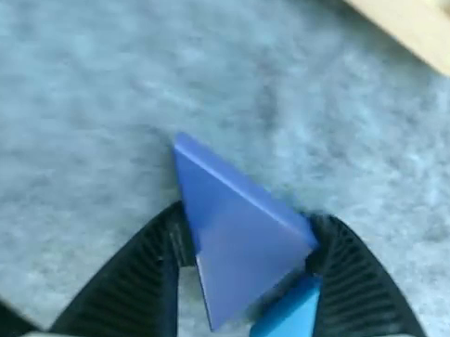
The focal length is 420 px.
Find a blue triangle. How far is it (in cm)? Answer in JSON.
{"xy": [251, 240], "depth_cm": 10.6}
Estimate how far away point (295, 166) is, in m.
0.110
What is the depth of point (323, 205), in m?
0.115
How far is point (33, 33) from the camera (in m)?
0.097
